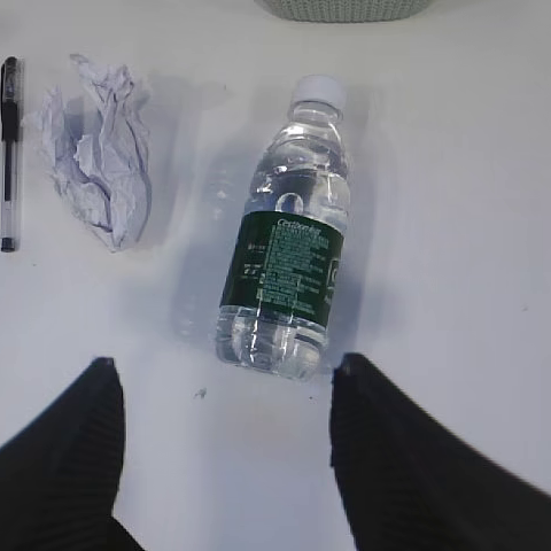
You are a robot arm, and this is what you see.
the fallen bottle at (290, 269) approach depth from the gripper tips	16 cm
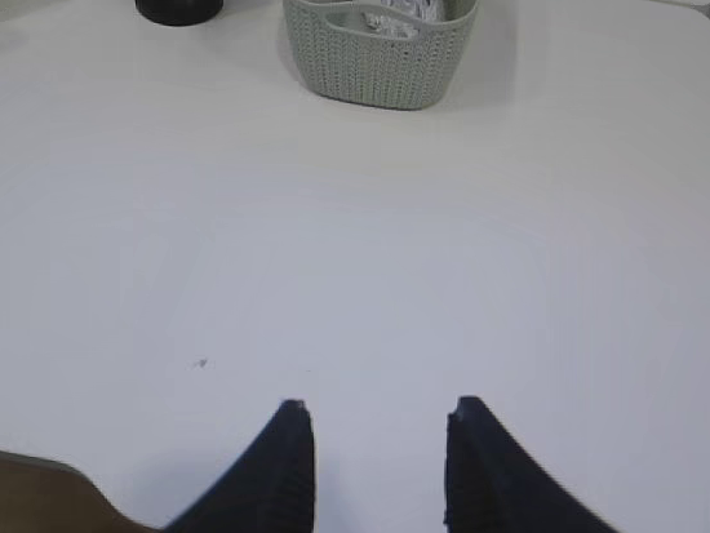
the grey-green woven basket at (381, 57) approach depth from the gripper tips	40 cm
